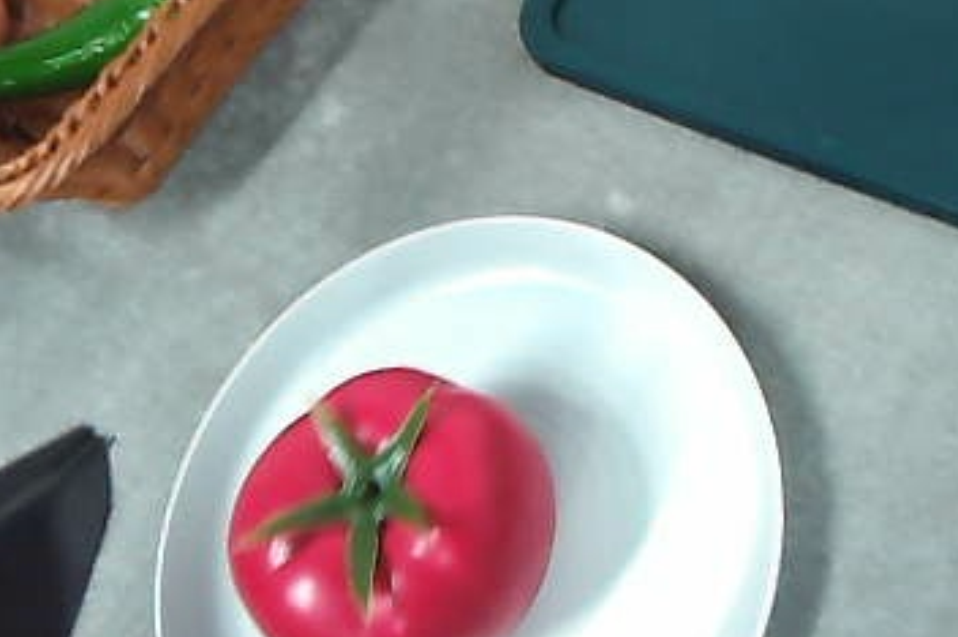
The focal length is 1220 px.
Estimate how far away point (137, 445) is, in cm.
41.0
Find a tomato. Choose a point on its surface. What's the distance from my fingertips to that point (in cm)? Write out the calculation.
Where the fingertips would meet: at (570, 463), depth: about 12.3 cm
Tomato: at (395, 518), depth: about 29.8 cm
Forward = object depth - fingertip depth = 29.8 - 12.3 = 17.5 cm
Right of the fingertips: about -4.1 cm
Down from the fingertips: about 5.5 cm
Distance = sqrt(forward^2 + right^2 + down^2) = sqrt(17.5^2 + (-4.1)^2 + 5.5^2) = 18.8 cm
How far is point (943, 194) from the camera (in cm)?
35.4
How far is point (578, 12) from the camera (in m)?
0.437
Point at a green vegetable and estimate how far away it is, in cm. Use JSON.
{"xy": [58, 61], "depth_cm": 46.3}
